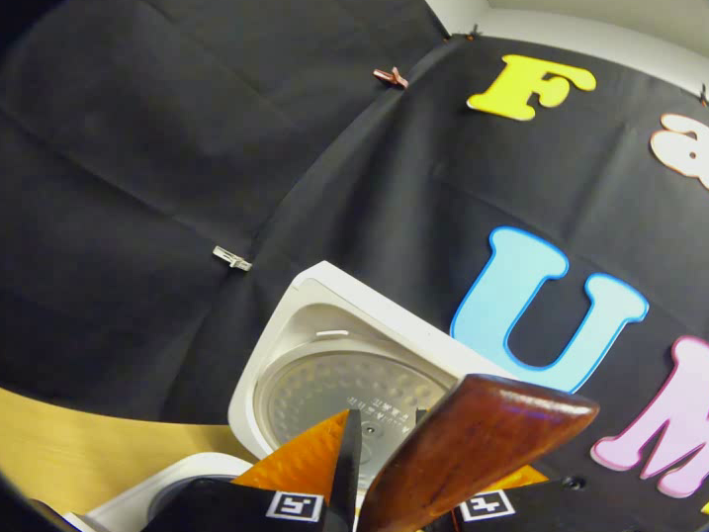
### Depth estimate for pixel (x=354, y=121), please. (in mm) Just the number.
765

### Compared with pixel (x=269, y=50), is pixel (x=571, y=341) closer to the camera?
yes

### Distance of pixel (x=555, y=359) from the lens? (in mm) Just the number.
437

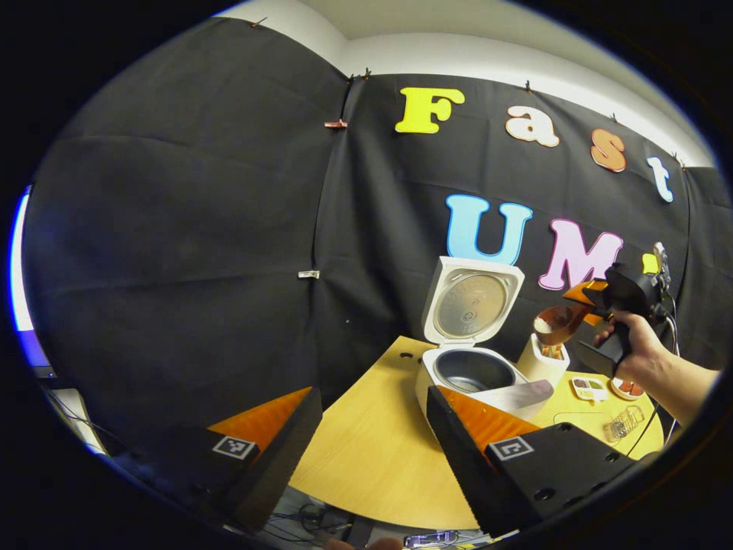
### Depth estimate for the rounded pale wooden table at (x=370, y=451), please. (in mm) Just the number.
366

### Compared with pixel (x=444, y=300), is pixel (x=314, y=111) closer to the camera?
no

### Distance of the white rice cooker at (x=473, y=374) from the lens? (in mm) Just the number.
564

